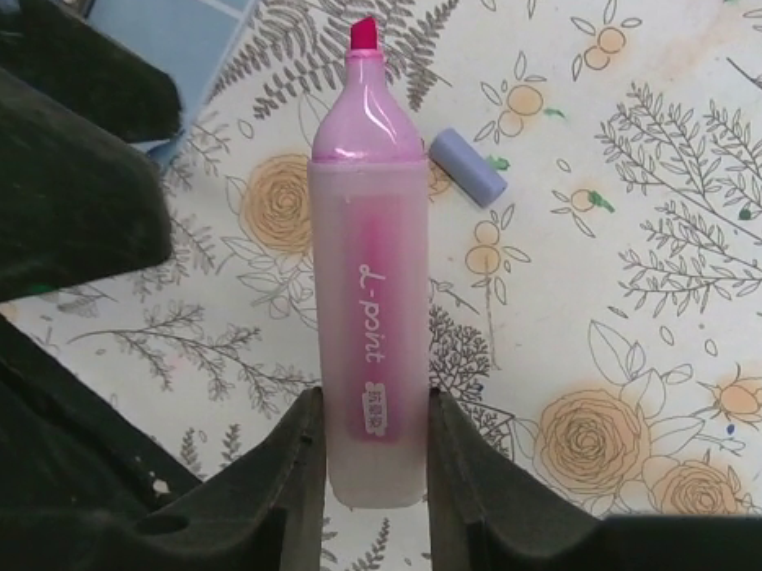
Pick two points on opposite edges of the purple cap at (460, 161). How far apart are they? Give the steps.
True size: about 3.3 cm
Opposite edges: (435, 137), (498, 198)
Size in the image = sqrt((498 - 435)^2 + (198 - 137)^2) = 88 px
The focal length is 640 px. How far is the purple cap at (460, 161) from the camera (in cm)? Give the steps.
Distance from the camera = focal length * true size / size in the image = 640 * 3.3 / 88 = 24.0 cm
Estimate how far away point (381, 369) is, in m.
0.14
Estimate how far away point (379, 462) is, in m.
0.14
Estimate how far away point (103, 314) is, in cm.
27.2
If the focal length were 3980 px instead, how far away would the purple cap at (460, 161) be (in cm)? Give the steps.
Distance from the camera = focal length * true size / size in the image = 3980 * 3.3 / 88 = 149.2 cm
